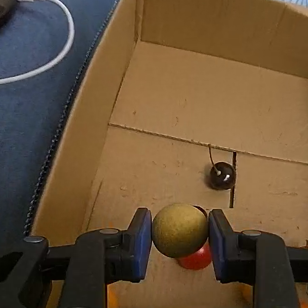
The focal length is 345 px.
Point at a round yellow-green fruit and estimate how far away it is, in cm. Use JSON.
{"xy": [179, 229], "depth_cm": 12.9}
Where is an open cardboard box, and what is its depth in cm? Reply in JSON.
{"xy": [227, 23], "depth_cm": 38.0}
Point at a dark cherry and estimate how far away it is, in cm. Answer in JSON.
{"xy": [221, 175], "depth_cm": 32.0}
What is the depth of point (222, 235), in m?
0.11
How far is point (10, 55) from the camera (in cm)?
23.5
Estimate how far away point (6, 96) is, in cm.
23.1
